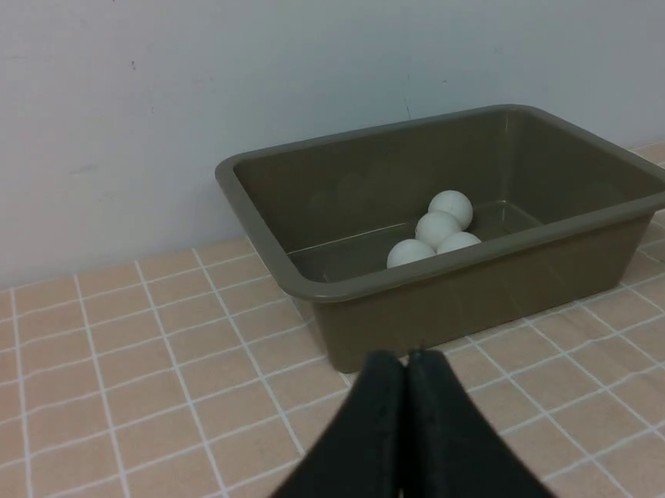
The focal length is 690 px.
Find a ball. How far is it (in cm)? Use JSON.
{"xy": [451, 203], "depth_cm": 60.2}
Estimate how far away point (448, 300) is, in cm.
45.3
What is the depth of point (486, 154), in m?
0.655
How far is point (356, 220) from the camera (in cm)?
61.7
